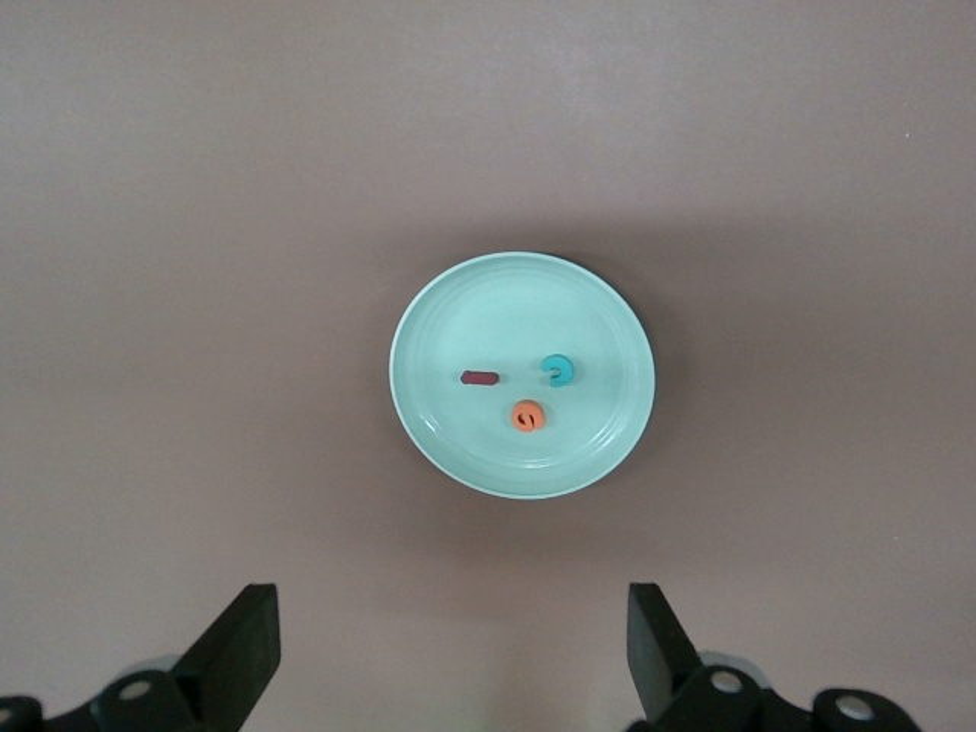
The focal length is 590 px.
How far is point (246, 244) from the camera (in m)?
0.458
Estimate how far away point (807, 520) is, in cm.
47.2
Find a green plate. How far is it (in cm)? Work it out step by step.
Location: (507, 311)
Opposite edges: (430, 283), (613, 466)
Span in the image = √((613 − 430)² + (466 − 283)²) = 259 px
True span ≈ 19.6 cm
Depth = focal length × true span / span in the image = 590 × 19.6 / 259 = 44.6 cm
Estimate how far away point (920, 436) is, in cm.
43.3
